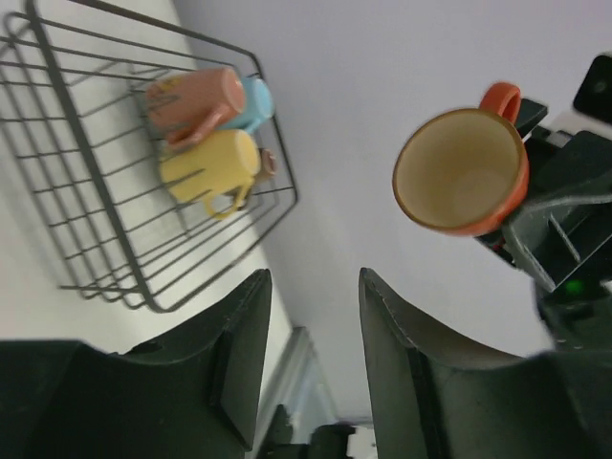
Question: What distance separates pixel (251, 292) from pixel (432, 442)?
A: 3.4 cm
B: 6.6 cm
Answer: B

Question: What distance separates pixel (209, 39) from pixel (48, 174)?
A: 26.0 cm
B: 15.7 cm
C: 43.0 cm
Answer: A

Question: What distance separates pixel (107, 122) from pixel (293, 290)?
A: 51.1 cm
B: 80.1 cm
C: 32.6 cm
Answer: A

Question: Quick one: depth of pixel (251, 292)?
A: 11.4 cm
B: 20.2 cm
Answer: A

